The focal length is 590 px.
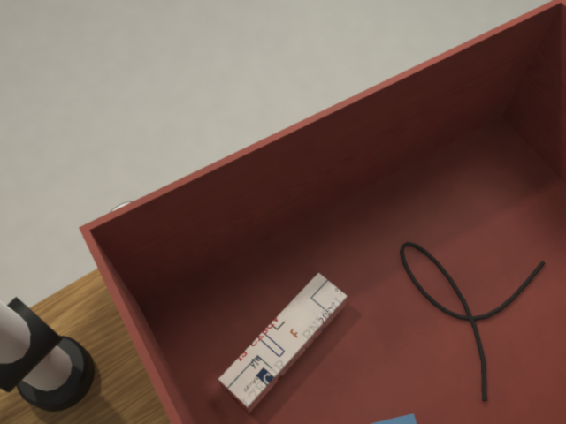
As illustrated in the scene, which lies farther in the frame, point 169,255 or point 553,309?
point 553,309

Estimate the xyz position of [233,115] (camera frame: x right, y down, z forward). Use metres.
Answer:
(-0.162, -0.313, 1.921)

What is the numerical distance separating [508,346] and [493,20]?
169.7 centimetres

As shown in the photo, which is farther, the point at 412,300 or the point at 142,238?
the point at 412,300

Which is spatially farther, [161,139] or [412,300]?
[161,139]

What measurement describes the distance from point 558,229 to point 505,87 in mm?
204

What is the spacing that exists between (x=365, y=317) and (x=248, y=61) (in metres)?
1.461

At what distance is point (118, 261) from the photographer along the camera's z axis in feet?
2.062

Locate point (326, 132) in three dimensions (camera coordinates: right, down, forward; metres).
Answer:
(0.047, -0.087, 0.644)

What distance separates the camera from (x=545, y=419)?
680 millimetres

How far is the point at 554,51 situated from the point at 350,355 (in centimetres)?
45.1

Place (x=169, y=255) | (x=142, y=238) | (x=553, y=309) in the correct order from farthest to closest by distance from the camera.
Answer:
1. (x=553, y=309)
2. (x=169, y=255)
3. (x=142, y=238)

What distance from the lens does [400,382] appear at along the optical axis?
0.700 metres

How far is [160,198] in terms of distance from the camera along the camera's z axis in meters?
0.575

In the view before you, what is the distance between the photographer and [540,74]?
77.3 cm

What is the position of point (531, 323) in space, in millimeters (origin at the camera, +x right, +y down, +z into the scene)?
(306, 138, 733)

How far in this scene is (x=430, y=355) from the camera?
715 millimetres

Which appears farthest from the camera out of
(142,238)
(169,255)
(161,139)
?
(161,139)

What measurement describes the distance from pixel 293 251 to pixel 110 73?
4.787 feet

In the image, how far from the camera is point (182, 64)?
202.3cm

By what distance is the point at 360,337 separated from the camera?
0.726 m

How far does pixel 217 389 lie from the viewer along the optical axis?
0.697 m

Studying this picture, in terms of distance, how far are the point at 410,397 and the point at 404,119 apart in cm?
33.0
